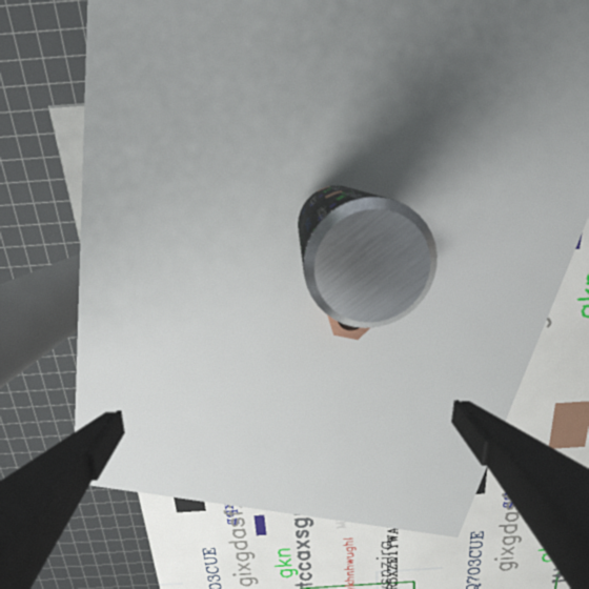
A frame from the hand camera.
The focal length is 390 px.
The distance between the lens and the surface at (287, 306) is 0.30 m.
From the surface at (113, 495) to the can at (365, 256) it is 1.42 m.
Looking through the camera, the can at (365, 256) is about 0.15 m away.
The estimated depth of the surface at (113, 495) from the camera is 1.25 m.
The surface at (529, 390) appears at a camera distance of 0.32 m.
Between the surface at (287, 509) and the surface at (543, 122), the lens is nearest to the surface at (543, 122).
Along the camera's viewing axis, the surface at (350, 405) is 0.32 m out.
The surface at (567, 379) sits 0.32 m from the camera.
